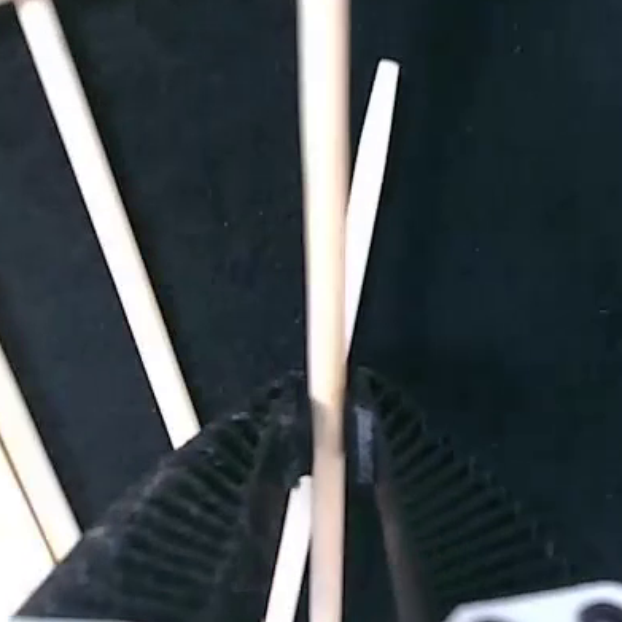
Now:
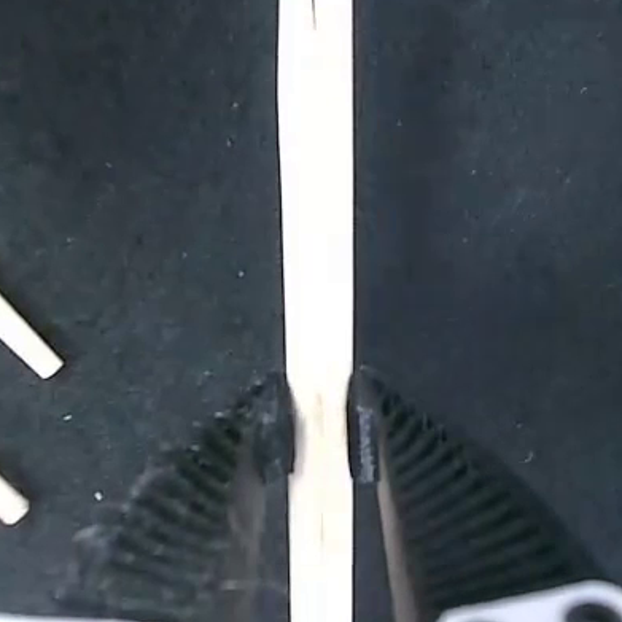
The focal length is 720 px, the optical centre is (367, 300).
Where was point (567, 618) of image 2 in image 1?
on the gripper
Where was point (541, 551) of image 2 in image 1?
on the gripper
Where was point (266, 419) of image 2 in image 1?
on the gripper
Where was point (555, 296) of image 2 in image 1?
out of view
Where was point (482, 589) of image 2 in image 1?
on the gripper
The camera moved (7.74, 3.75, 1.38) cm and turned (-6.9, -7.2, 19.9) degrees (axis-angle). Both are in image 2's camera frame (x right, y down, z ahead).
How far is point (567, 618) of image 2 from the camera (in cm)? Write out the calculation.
In image 1: it moves with the camera, so can't triangulate
Estimated depth ≈ 7.8 cm
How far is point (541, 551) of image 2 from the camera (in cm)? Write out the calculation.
In image 1: it moves with the camera, so can't triangulate
Estimated depth ≈ 9.0 cm
